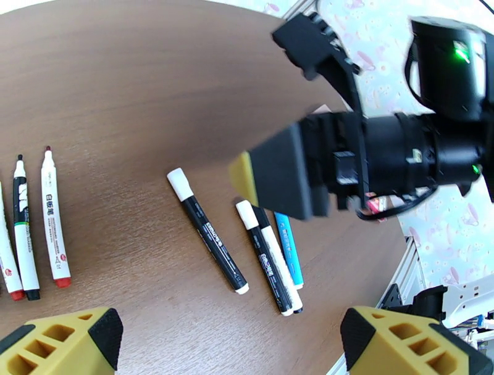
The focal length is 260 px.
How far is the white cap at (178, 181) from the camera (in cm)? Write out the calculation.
Actual size ≈ 3.1 cm
Endpoints: (172, 170), (187, 197)
Size in the image = sqrt((187 - 172)^2 + (197 - 170)^2) = 31 px
Distance = focal length * actual size / size in the image = 260 * 3.1 / 31 = 26.0 cm
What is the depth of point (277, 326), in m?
0.274
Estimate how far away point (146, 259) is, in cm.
22.7
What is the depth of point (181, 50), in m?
0.340
